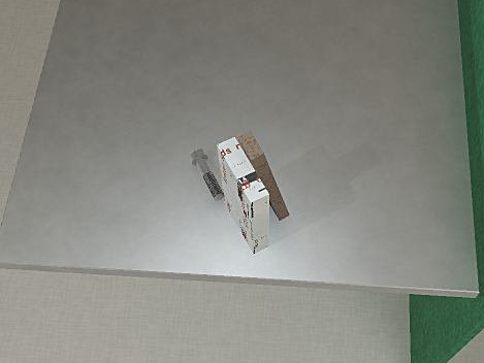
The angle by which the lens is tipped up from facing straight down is 30 deg.
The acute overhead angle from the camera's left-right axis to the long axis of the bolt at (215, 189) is 65 deg.
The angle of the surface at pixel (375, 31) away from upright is 90 deg.
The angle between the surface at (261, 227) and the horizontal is 90 deg.
